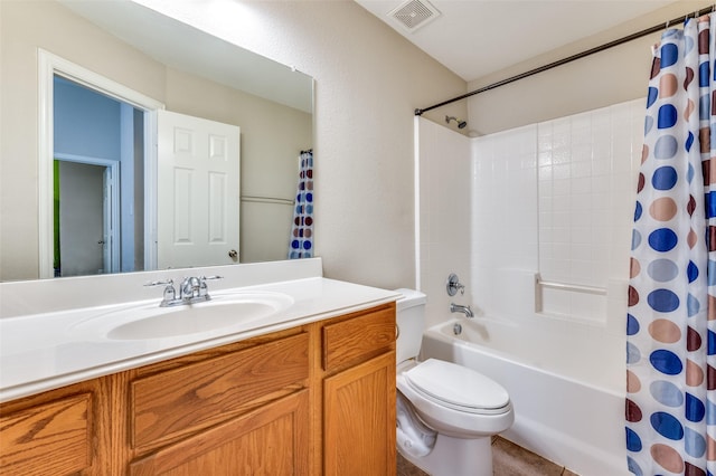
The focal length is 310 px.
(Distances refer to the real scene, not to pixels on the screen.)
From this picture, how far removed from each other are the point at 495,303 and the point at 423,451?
4.07 feet

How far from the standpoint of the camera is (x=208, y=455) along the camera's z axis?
643mm

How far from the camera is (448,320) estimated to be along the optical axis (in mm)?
2141

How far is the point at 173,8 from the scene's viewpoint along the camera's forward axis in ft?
3.51

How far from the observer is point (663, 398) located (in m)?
1.17

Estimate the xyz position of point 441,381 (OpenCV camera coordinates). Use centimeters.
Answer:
(36, 62, 132)

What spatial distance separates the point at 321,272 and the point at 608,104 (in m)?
2.01

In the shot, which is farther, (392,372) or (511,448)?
(511,448)

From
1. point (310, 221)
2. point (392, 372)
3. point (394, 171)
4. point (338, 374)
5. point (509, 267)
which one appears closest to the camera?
point (338, 374)

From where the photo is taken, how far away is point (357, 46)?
1626 millimetres

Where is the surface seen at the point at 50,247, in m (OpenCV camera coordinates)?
(-0.86, 0.03, 0.86)

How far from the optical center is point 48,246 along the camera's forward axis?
0.86 m

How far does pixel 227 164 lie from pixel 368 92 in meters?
0.89

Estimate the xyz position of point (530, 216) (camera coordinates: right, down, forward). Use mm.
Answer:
(1207, -152, 2146)

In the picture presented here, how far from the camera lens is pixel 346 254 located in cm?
156

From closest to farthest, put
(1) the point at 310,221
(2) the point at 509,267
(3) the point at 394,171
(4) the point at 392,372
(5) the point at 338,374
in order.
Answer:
(5) the point at 338,374 → (4) the point at 392,372 → (1) the point at 310,221 → (3) the point at 394,171 → (2) the point at 509,267

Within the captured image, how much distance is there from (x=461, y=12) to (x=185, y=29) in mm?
1421

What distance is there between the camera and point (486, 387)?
127cm

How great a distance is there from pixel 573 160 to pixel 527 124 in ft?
1.40

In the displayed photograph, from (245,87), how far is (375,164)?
0.74m

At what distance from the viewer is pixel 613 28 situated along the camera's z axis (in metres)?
1.86

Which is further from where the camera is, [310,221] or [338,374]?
[310,221]

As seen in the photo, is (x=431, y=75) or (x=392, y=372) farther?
(x=431, y=75)
